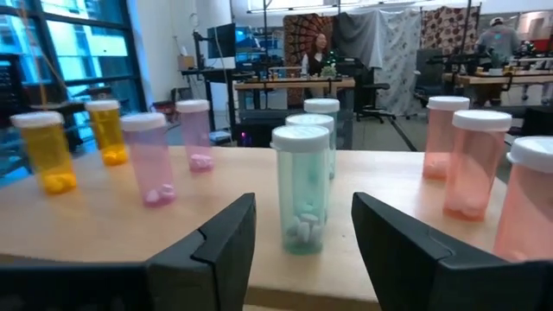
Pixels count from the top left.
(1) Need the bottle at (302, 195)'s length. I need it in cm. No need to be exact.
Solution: 6
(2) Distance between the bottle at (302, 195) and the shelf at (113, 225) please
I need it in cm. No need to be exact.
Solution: 13
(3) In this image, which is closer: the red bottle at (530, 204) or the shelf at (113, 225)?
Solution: red bottle
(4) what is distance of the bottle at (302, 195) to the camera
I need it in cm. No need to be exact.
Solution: 13
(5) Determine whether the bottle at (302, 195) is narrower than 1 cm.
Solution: Nope.
